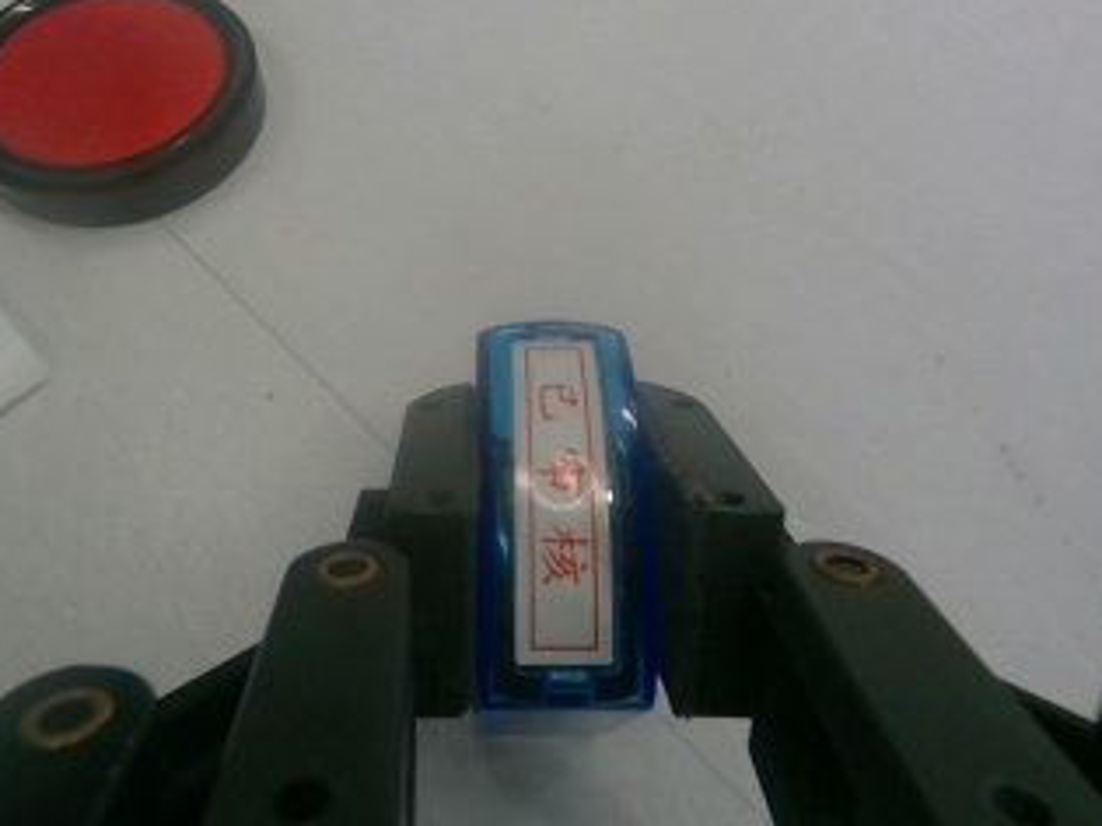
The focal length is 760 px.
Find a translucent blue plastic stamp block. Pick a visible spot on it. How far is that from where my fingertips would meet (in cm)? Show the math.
Where the fingertips would meet: at (541, 449), depth ≈ 11.2 cm
Translucent blue plastic stamp block: at (568, 607), depth ≈ 8.2 cm
Ahead = object depth − fingertip depth = 8.2 − 11.2 = -3.0 cm
Right of the fingertips ≈ 0.1 cm
Down from the fingertips ≈ 1.5 cm
Distance = √(ahead² + right² + down²) = √((-3.0)² + 0.1² + 1.5²) = 3.4 cm
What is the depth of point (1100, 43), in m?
0.198
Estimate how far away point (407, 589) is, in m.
0.067
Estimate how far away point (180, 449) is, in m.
0.148
